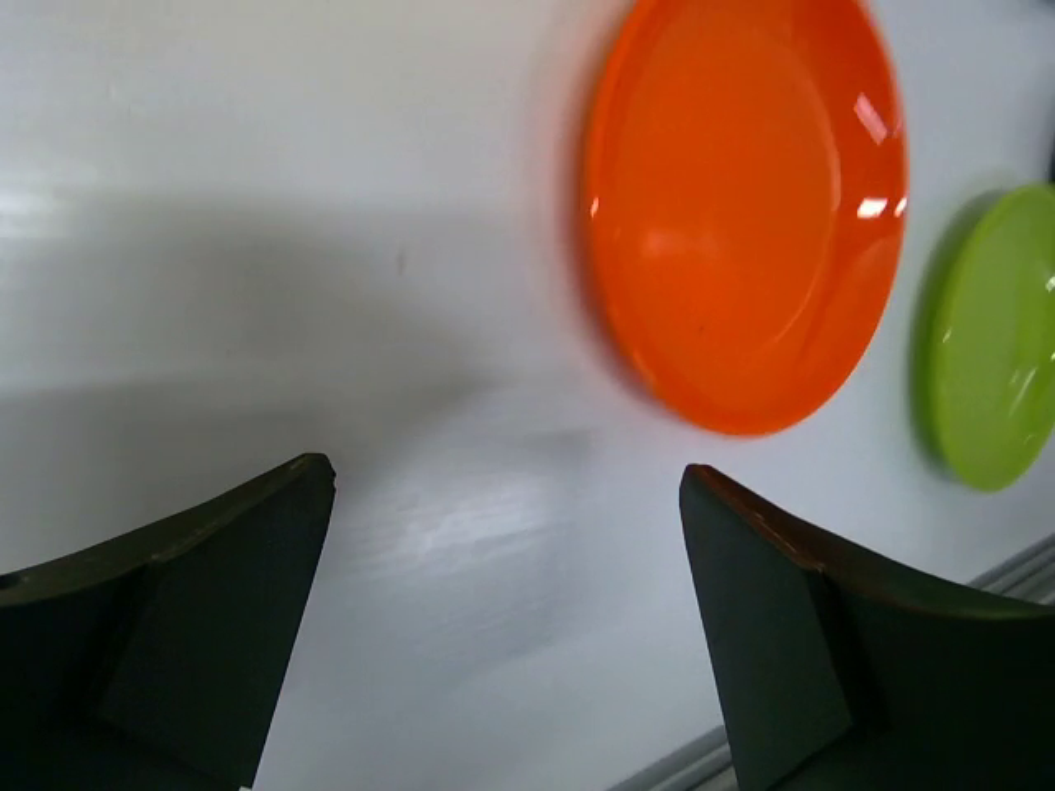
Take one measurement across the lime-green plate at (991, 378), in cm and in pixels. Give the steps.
Real size ~ 14.3 cm
Edge pixels: (990, 210), (990, 490)
Size in the image = 490 - 210 = 280 px
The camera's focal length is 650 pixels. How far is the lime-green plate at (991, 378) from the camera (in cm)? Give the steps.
Distance = focal length * real size / size in the image = 650 * 14.3 / 280 = 33.2 cm
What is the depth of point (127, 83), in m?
0.120
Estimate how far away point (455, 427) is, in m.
0.170
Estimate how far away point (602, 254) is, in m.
0.176
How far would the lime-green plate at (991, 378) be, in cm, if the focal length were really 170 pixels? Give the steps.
Distance = focal length * real size / size in the image = 170 * 14.3 / 280 = 8.7 cm
